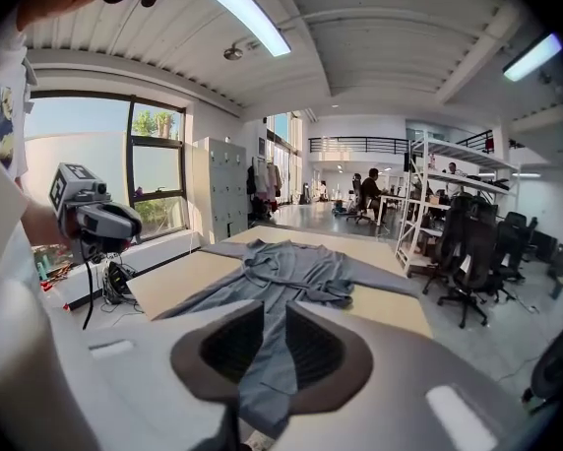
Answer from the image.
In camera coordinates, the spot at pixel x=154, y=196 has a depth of 1795 mm.
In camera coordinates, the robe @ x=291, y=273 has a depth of 561 mm.
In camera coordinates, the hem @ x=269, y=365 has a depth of 223 mm.
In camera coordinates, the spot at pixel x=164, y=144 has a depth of 1782 mm.
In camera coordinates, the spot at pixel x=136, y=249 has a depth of 1465 mm.
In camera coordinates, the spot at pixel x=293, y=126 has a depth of 6125 mm.
